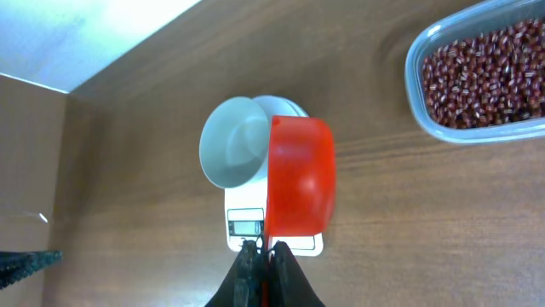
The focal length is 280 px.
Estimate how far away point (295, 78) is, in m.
0.423
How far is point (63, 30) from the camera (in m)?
0.661
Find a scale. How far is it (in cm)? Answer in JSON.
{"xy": [247, 196], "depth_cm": 40.4}
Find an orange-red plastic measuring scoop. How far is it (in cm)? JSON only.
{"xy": [298, 218], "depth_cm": 9.3}
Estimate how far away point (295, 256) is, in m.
0.372
